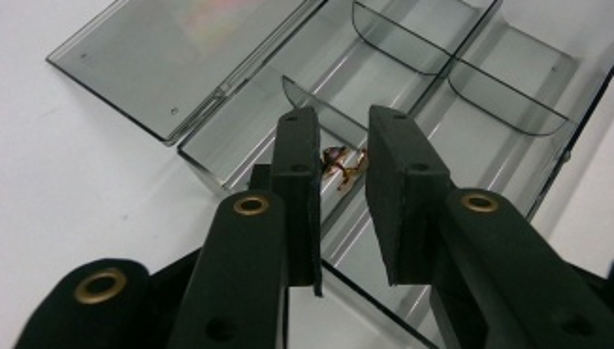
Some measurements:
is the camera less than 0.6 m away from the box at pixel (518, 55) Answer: yep
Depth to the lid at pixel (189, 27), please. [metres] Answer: Estimated at 0.242 m.
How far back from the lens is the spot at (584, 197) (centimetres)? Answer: Roughly 19.3 cm.
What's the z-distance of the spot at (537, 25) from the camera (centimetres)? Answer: The spot at (537, 25) sits about 22.1 cm away.
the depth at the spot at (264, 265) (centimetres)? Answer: That's 6.4 cm.
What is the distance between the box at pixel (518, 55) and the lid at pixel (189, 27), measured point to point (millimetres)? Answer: About 192 mm apart.
